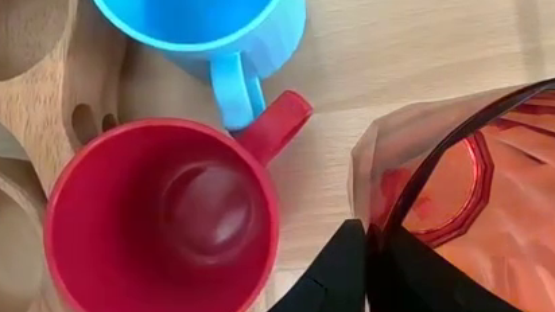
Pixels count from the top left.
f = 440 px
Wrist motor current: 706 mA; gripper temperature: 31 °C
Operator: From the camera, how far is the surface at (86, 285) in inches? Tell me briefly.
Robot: I'd say 7.1 inches.
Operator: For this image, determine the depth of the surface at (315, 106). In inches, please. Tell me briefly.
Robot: The surface at (315, 106) sits about 10.2 inches away.
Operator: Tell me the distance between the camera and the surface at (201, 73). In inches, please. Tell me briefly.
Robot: It's about 8.5 inches away.
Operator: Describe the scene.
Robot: A red cup and a blue cup, both with handles, sit on a light wooden surface beside some wooden pieces on the left. On the right, black gripper fingers are at the rim of a translucent orange-red faceted tumbler.
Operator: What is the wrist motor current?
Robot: The wrist motor current is 706 mA.
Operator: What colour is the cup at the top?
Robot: The cup at the top is light blue.
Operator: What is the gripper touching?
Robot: The rim of a translucent orange-red tumbler.
